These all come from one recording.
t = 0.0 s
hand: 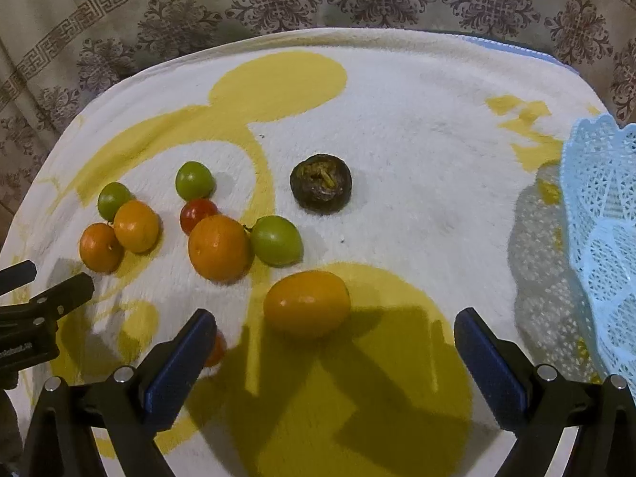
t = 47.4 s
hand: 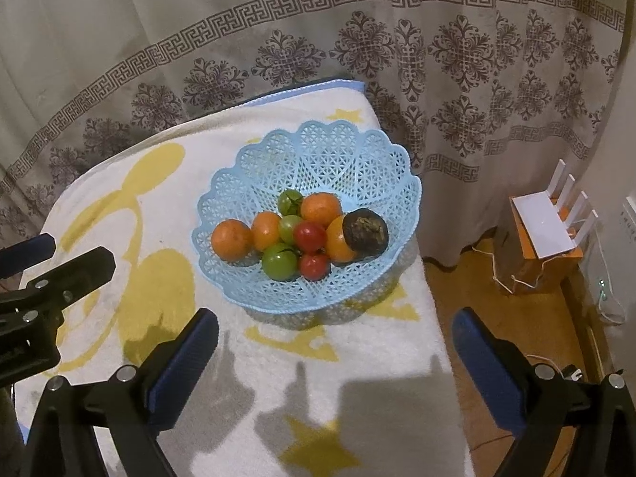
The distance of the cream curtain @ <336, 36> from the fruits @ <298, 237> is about 0.41 m.
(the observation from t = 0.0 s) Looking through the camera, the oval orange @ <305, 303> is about 0.13 m away.
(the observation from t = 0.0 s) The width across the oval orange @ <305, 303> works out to 0.04 m.
